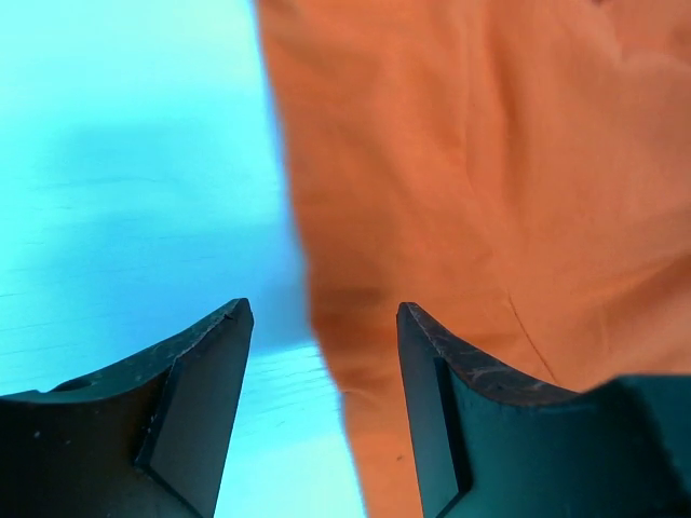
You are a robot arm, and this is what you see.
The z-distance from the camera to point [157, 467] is 78 millimetres.
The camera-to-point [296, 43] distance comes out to 149 millimetres.
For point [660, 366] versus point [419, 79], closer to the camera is point [419, 79].
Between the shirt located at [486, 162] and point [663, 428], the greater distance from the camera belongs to the shirt located at [486, 162].
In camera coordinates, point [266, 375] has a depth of 174 millimetres.
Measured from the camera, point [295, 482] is 187 millimetres away.
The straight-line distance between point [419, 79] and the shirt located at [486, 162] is 43 millimetres.
